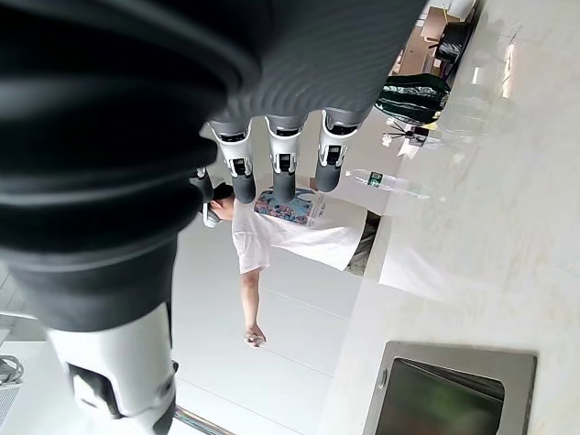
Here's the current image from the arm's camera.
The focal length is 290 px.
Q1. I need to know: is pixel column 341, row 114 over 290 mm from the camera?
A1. No

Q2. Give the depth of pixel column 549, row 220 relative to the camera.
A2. About 233 mm

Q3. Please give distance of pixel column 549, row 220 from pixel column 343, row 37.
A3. About 251 mm

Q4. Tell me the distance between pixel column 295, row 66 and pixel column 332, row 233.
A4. About 1098 mm

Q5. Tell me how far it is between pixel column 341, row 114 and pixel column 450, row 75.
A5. About 827 mm

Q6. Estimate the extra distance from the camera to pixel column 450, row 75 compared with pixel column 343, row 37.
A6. About 707 mm

